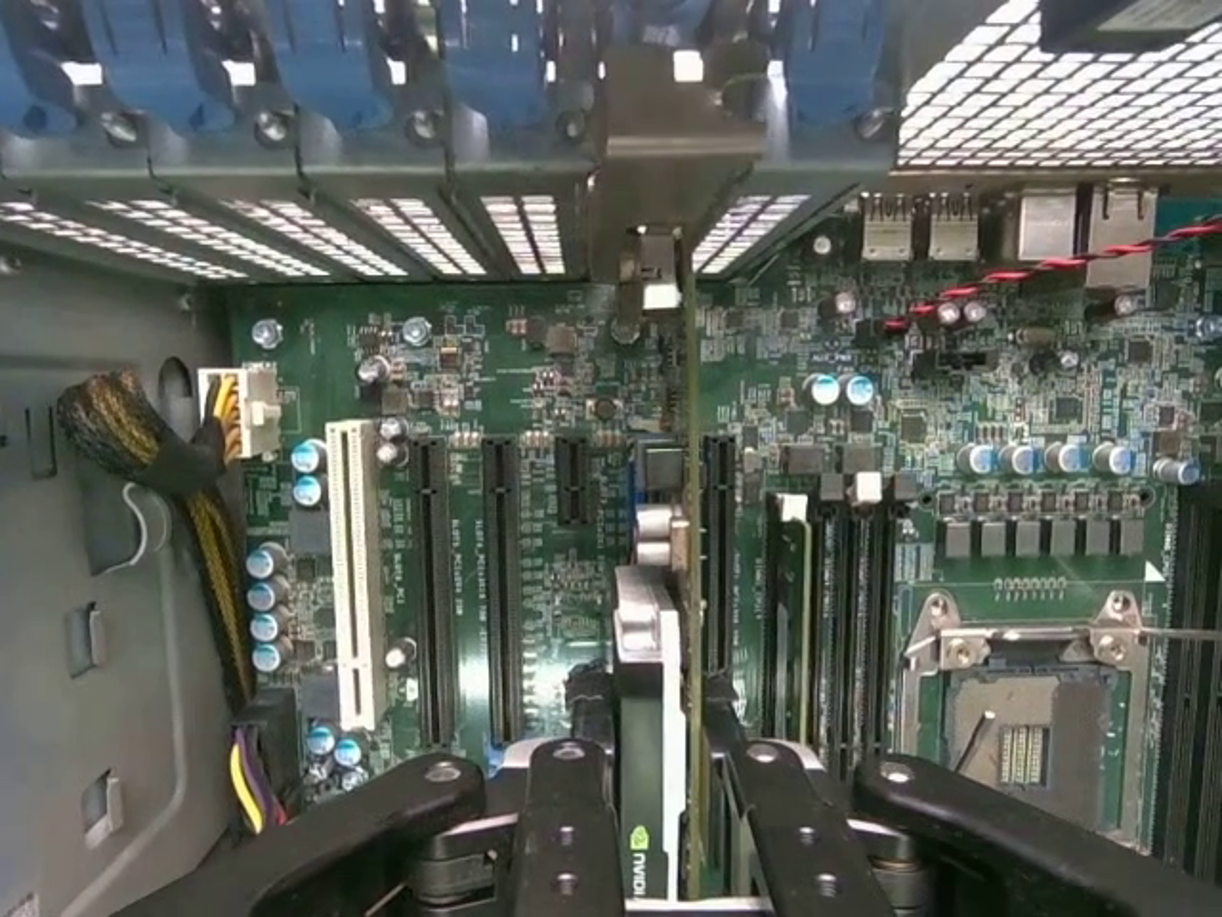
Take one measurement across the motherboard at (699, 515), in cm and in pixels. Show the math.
True span ≈ 27.6 cm
Edges: (247, 489), (1175, 543)
Span in pixels = √((1175 − 247)² + (543 − 489)²) = 930 px
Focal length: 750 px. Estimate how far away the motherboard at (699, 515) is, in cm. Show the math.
Depth = focal length × true span ÷ span in pixels = 750 × 27.6 ÷ 930 = 22.3 cm
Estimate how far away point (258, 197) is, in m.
0.11
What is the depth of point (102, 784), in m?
0.17
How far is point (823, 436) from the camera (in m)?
0.22
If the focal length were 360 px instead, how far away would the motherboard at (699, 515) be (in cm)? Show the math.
Depth = focal length × true span ÷ span in pixels = 360 × 27.6 ÷ 930 = 10.7 cm
